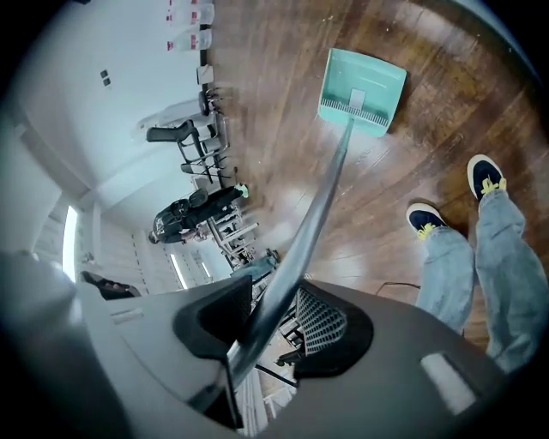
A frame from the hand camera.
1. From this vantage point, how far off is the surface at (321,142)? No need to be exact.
20 in from the camera.
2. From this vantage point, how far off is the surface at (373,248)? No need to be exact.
21 in from the camera.
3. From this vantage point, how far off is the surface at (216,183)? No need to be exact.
125 in from the camera.
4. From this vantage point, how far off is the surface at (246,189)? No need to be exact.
69 in from the camera.
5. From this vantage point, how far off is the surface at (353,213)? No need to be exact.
22 in from the camera.
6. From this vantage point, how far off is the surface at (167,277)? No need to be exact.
119 in from the camera.
